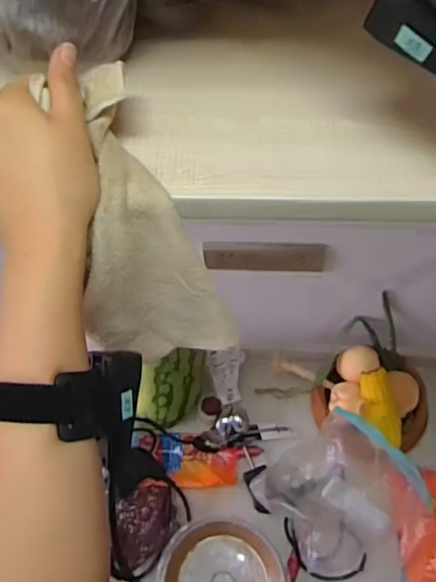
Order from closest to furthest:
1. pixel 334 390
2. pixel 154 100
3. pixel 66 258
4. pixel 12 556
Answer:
pixel 12 556 < pixel 66 258 < pixel 154 100 < pixel 334 390

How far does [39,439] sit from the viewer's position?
0.267 meters

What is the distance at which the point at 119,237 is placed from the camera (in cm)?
32.9

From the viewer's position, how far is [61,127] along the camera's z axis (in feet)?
0.986

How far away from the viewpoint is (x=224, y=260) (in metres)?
0.872

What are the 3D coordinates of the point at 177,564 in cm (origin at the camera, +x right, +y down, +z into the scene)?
(-6.2, 41.1, 83.8)

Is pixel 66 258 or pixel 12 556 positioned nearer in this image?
pixel 12 556

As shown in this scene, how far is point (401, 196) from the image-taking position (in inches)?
12.67

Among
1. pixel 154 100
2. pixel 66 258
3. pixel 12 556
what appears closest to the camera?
pixel 12 556

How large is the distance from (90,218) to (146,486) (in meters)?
0.726

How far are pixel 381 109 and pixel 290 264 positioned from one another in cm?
52.9

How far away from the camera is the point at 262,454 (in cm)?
97.0

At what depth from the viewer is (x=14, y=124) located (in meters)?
0.297

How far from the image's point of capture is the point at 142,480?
911 millimetres

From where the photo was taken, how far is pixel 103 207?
1.044ft

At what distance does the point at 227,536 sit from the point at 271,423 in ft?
0.728

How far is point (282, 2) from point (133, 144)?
18.7 centimetres

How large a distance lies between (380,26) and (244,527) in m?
0.771

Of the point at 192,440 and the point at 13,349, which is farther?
the point at 192,440

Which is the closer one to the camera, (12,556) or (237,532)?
(12,556)

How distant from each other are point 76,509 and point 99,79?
0.247 meters

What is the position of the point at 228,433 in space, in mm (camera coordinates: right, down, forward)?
(18, 252, 986)

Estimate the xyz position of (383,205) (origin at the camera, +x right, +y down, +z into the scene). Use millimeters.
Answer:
(97, -50, 325)
